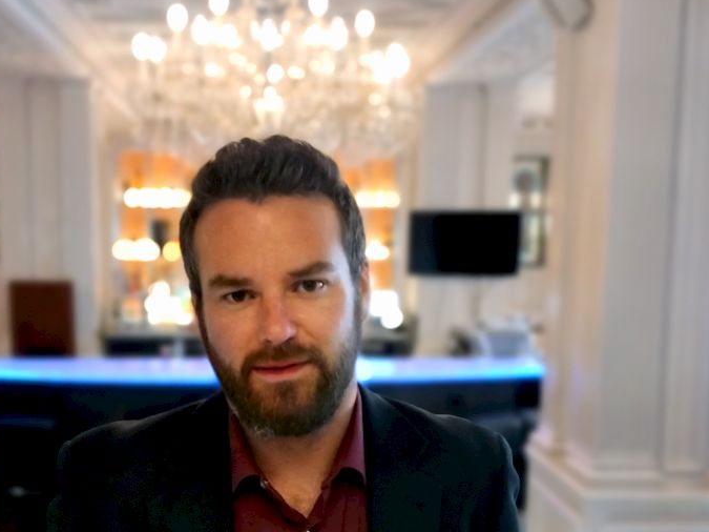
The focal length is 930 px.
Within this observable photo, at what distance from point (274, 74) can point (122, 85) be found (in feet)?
20.3

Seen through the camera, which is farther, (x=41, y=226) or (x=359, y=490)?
(x=41, y=226)

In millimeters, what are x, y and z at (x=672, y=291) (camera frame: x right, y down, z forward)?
(1472, 126, 4409)

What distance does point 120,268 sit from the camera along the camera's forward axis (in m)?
12.8

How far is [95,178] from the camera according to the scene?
9.44 m

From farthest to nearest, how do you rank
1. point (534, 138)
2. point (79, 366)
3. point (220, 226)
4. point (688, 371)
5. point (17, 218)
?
point (534, 138) > point (17, 218) > point (79, 366) > point (688, 371) > point (220, 226)

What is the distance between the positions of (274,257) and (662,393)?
364 centimetres

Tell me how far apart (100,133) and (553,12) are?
6671 mm

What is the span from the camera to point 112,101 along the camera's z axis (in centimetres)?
1134

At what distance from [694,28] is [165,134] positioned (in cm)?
324

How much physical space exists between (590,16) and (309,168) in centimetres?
378

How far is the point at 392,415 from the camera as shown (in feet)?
4.61

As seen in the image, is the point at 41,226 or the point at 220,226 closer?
the point at 220,226

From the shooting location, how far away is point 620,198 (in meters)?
4.36

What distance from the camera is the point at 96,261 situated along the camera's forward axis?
9.37 m

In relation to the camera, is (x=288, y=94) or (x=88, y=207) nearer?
(x=288, y=94)

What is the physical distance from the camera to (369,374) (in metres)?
6.74

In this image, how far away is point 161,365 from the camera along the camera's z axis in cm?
695

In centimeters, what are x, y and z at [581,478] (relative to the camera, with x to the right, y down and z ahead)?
(110, 103, 449)

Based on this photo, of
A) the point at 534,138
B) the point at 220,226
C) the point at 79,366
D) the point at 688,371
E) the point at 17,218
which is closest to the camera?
the point at 220,226

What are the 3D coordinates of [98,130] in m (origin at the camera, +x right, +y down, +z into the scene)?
(-2.79, -1.46, 10.10)

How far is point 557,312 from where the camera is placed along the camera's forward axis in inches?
197

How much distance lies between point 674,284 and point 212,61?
2743 mm
